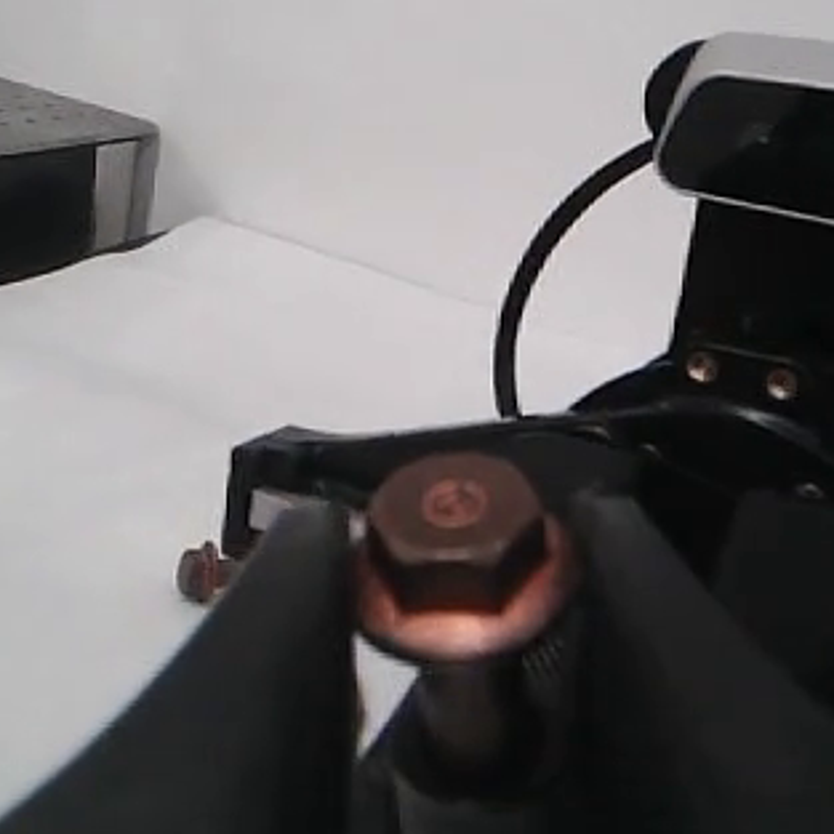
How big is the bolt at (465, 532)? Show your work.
Real size ~ 1.5 cm
Endpoints: (369, 532), (544, 532)
Apparent size = 544 - 369 = 175 px
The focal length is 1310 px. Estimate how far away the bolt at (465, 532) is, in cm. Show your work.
Depth = focal length * real size / apparent size = 1310 * 1.5 / 175 = 11.2 cm
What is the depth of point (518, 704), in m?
0.113
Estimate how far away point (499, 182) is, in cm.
79.8
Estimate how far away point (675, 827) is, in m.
0.072
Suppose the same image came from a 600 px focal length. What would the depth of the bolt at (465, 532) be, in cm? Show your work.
Depth = focal length * real size / apparent size = 600 * 1.5 / 175 = 5.1 cm
